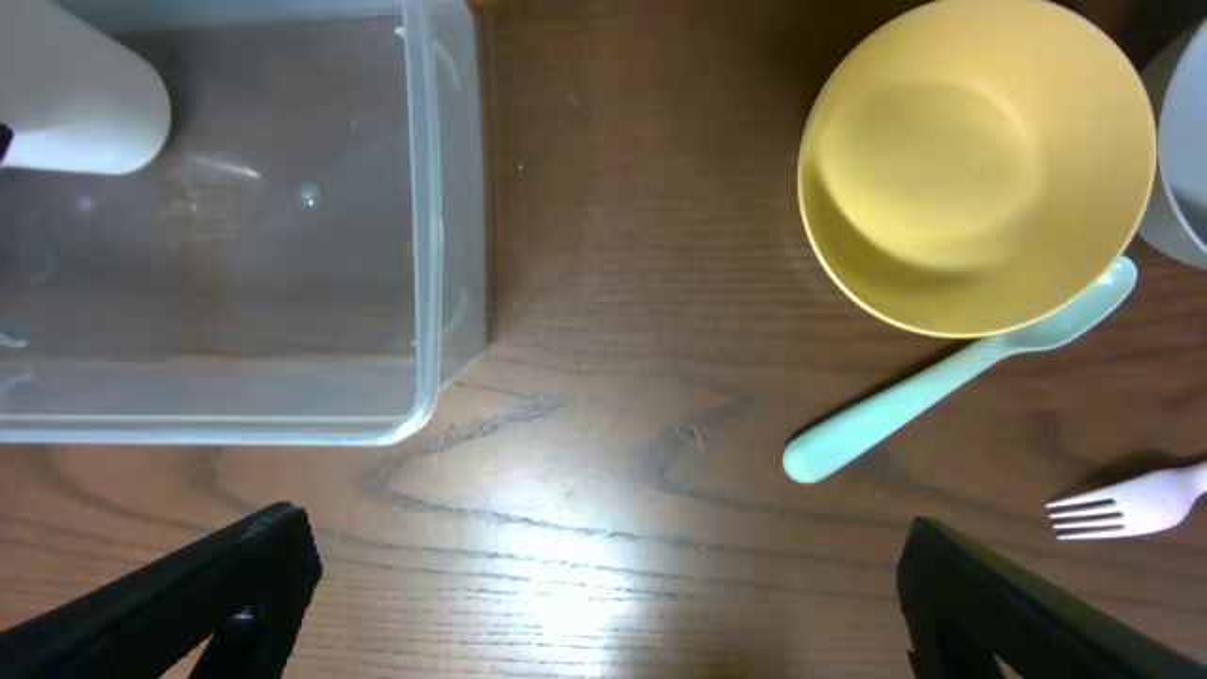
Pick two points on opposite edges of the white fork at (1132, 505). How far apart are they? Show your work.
Actual size: about 2.3 cm
Opposite edges: (1125, 482), (1141, 534)
Apparent size = sqrt((1141 - 1125)^2 + (534 - 482)^2) = 54 px
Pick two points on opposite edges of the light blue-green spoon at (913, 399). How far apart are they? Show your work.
Actual size: about 16.3 cm
Opposite edges: (785, 471), (1136, 275)
Apparent size = sqrt((1136 - 785)^2 + (471 - 275)^2) = 402 px
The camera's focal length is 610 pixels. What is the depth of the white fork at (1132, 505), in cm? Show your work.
Depth = focal length * actual size / apparent size = 610 * 2.3 / 54 = 26.0 cm
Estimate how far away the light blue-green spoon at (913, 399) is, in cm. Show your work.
Depth = focal length * actual size / apparent size = 610 * 16.3 / 402 = 24.7 cm
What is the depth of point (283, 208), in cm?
29.4
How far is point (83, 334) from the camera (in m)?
0.32
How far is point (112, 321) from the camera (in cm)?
31.3
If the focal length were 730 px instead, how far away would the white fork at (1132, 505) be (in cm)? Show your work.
Depth = focal length * actual size / apparent size = 730 * 2.3 / 54 = 31.1 cm
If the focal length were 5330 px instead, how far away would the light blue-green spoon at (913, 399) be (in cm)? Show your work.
Depth = focal length * actual size / apparent size = 5330 * 16.3 / 402 = 216.1 cm
